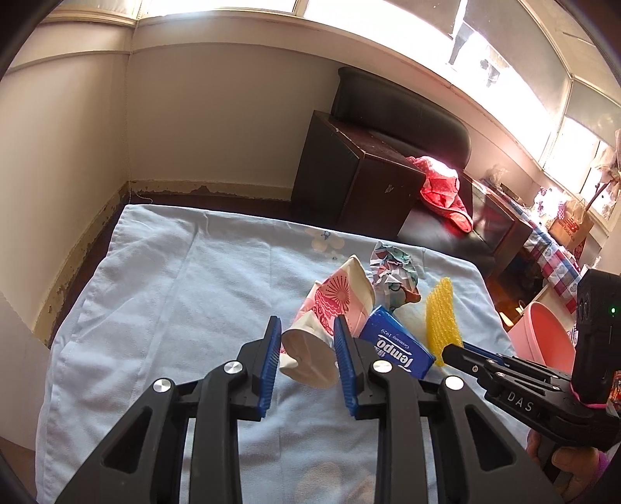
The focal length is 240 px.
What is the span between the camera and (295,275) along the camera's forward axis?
0.797ft

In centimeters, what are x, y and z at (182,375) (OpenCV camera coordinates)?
(-9.2, 8.1, 14.3)

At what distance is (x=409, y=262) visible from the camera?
235mm

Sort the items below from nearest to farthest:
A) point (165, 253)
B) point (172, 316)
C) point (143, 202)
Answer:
point (172, 316) → point (165, 253) → point (143, 202)

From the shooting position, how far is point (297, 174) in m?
1.19

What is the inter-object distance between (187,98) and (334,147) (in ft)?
2.50

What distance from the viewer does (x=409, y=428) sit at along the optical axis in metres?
0.05

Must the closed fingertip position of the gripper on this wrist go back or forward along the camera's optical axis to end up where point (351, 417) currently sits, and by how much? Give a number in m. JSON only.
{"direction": "forward", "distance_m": 0.022}

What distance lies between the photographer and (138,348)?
0.469ft

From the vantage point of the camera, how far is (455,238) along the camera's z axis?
741mm

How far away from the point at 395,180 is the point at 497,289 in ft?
4.55

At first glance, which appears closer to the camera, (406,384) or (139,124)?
(406,384)

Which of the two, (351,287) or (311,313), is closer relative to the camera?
(311,313)

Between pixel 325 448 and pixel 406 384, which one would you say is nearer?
pixel 406 384

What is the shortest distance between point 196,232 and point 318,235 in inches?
5.54

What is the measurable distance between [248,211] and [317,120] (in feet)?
1.84

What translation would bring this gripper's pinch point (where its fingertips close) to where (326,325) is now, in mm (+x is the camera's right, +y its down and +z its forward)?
(11, 0, 1)

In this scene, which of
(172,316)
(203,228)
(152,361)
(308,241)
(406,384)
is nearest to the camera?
(406,384)

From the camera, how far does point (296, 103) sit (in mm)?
928

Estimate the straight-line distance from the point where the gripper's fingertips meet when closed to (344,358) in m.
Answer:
0.05

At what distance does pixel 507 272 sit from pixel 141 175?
2720 millimetres

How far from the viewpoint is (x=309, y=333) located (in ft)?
0.39

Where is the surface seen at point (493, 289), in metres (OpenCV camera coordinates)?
(1.241, 0.172, 1.249)

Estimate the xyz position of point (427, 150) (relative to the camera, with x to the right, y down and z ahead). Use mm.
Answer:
(577, -544, 958)

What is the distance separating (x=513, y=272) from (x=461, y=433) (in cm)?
236.4

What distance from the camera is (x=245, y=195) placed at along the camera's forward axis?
4.079 ft

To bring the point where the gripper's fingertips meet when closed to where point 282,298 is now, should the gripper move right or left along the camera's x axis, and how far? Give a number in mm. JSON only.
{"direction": "left", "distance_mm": 23}
